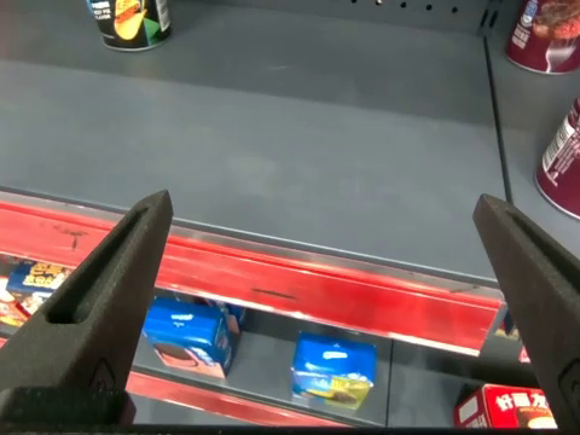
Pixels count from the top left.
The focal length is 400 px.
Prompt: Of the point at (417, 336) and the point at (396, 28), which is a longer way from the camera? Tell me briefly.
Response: The more distant is the point at (396, 28).

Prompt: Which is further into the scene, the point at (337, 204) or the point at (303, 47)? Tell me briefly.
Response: It's the point at (303, 47).

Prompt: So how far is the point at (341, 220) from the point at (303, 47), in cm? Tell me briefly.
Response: Approximately 21.2 cm.

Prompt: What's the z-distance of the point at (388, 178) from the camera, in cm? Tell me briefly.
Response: 27.5 cm, roughly.

